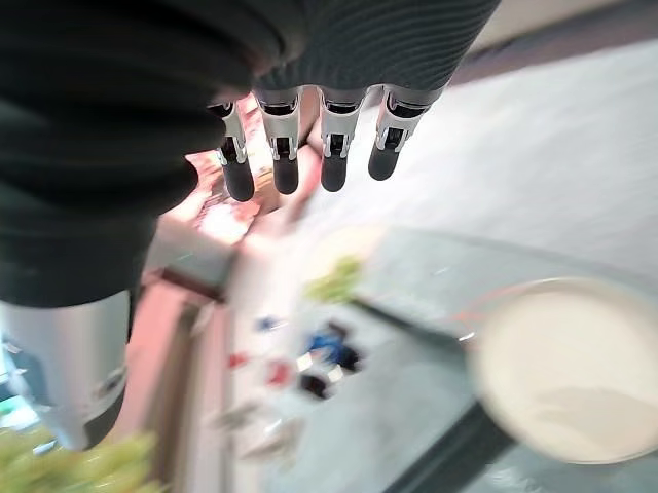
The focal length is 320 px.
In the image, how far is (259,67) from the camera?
0.205ft

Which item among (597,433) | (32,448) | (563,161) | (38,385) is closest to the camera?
(38,385)

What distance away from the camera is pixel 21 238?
51 mm

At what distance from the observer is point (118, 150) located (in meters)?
0.05

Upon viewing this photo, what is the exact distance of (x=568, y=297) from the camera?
38.7 cm

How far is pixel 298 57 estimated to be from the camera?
0.07 metres

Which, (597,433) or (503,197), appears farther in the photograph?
(503,197)

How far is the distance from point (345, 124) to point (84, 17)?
0.420 ft

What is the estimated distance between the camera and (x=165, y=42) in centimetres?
4.5

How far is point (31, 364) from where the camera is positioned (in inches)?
2.95

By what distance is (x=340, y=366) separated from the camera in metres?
0.73

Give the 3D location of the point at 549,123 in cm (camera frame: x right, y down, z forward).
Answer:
(73.3, -44.2, 102.6)

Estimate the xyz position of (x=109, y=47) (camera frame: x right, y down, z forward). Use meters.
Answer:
(-0.026, -0.027, 0.041)

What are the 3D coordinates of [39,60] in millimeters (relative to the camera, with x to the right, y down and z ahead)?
(-33, -24, 38)

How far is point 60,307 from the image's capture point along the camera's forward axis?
0.207 feet

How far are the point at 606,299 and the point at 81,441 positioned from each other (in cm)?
45.9

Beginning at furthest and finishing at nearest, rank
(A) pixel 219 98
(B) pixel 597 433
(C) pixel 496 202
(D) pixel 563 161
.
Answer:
(C) pixel 496 202 → (D) pixel 563 161 → (B) pixel 597 433 → (A) pixel 219 98

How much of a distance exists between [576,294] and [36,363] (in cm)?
47.6

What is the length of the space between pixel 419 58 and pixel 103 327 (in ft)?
0.33

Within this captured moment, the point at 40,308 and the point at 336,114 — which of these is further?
the point at 336,114

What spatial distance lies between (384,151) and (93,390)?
0.16 m

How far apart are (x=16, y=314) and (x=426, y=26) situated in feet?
0.34

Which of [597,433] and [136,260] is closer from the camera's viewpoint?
[136,260]
